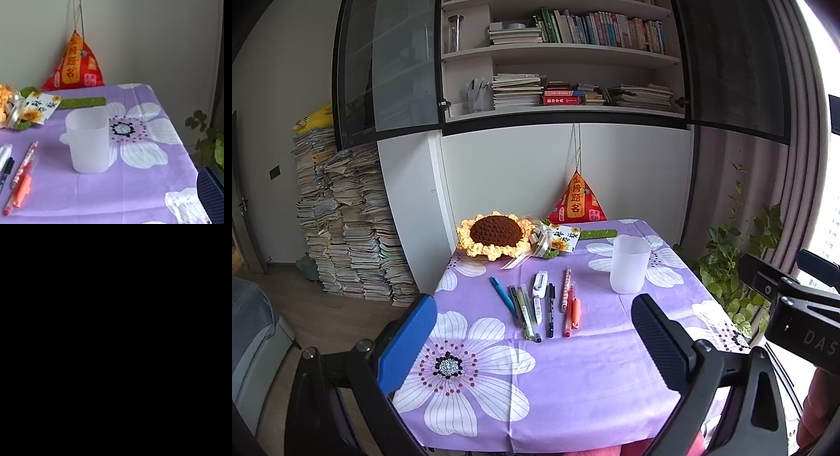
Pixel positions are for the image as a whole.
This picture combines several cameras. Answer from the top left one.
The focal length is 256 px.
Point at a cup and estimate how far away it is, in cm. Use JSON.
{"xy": [90, 140], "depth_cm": 39.4}
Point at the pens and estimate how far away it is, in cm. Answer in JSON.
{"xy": [18, 188], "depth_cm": 39.0}
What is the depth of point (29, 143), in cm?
51.4
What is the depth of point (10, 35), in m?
0.834
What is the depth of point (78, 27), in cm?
84.7
